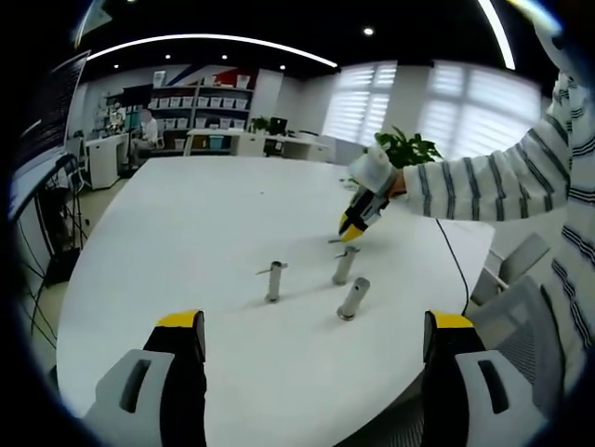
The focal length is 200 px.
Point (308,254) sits 0.366 m from the camera.
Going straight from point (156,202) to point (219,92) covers 5.055 m.
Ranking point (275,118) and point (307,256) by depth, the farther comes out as point (275,118).
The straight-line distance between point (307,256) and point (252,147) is 2.780 m.
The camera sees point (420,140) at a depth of 0.803 m.
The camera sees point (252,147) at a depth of 2.686 m.
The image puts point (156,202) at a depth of 0.392 m.
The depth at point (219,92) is 3.699 m.
